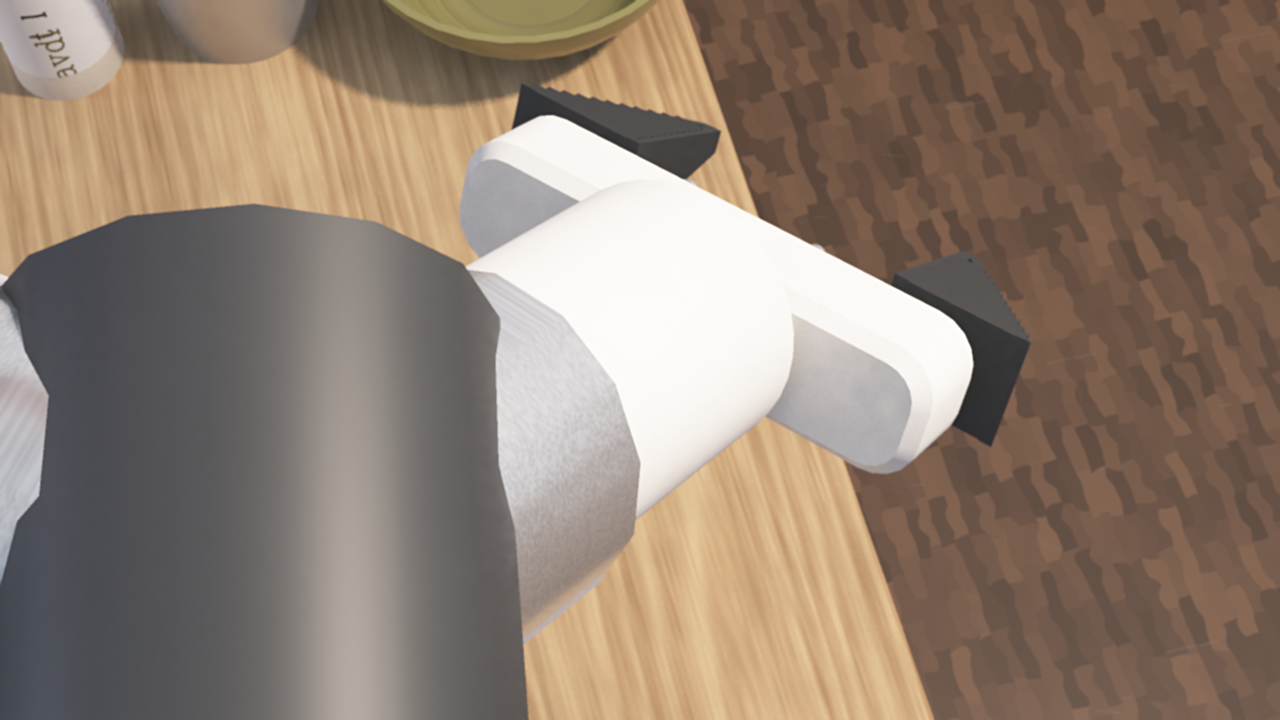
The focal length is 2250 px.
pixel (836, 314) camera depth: 472 mm
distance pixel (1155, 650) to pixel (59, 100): 799 mm
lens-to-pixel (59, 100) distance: 862 mm
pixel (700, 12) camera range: 1619 mm
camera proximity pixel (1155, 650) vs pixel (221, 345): pixel (221, 345)
